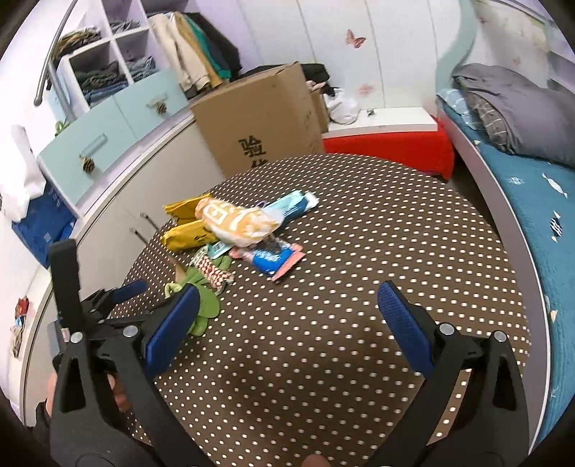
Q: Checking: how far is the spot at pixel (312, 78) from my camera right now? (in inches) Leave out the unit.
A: 40.6
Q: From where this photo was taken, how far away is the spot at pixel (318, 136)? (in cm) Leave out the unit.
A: 104.3
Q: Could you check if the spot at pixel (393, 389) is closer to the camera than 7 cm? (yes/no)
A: no
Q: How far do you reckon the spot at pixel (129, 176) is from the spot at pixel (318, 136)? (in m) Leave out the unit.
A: 0.865
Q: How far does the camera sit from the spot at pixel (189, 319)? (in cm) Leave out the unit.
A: 8.9
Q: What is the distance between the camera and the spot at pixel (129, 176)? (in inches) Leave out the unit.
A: 23.8
